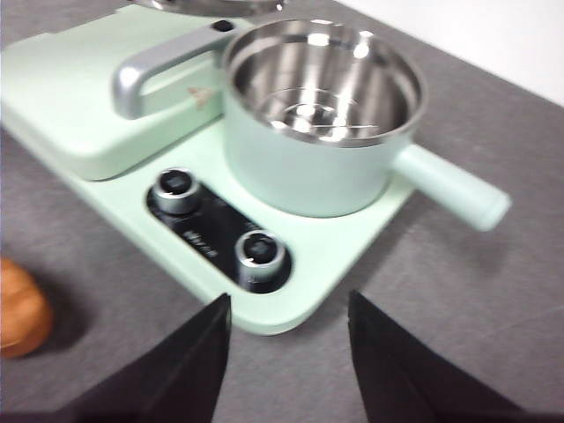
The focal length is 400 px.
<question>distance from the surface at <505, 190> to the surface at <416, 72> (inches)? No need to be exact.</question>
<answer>9</answer>
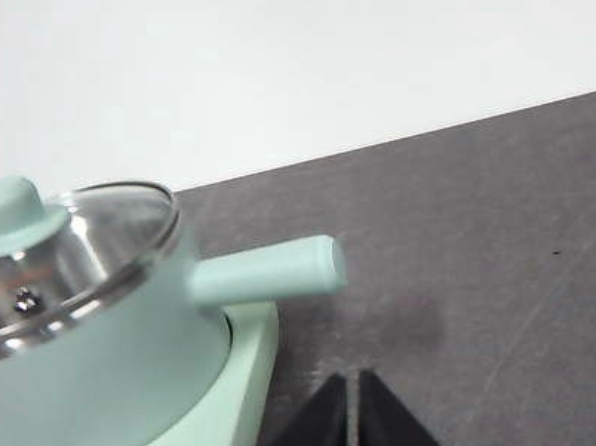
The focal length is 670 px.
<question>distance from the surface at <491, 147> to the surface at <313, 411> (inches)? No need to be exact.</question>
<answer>24</answer>
